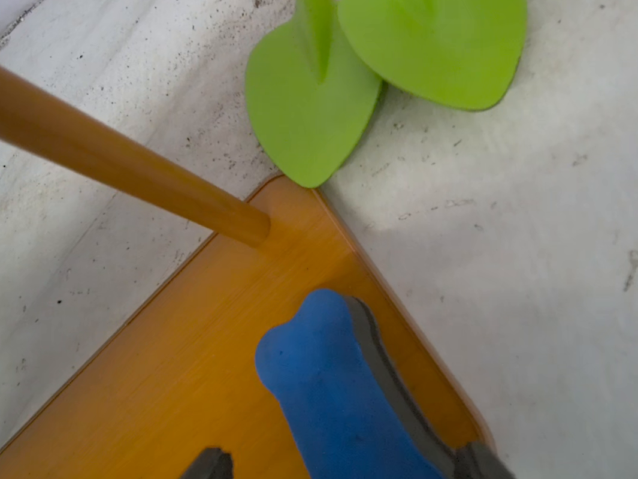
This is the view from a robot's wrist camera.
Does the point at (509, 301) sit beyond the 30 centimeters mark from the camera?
No
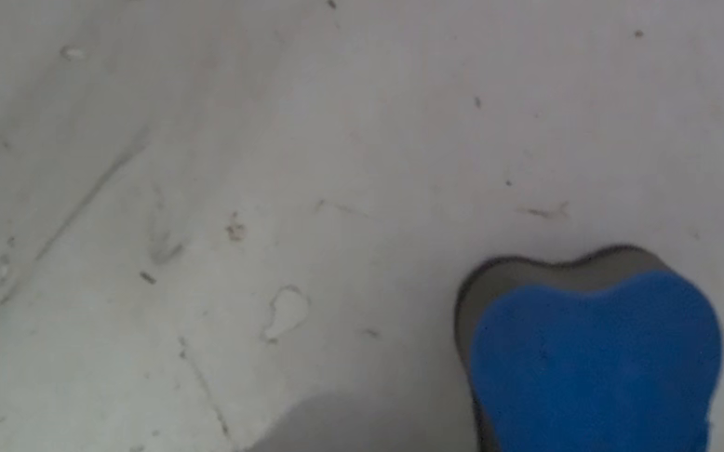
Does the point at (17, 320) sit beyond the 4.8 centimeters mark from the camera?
Yes
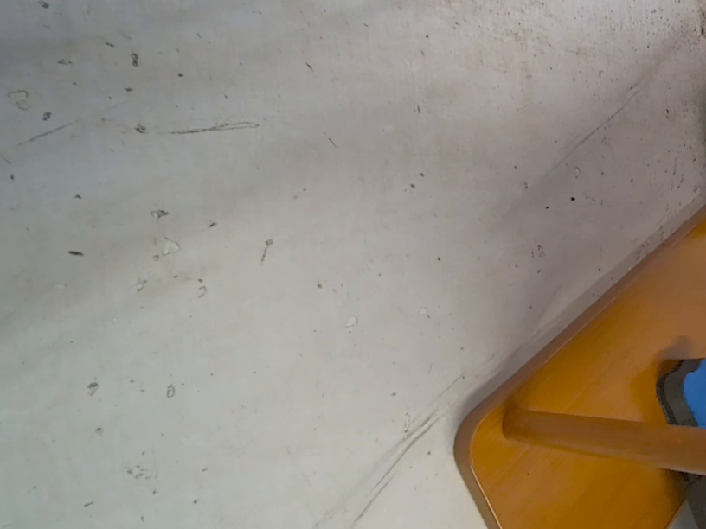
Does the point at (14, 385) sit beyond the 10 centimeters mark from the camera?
Yes
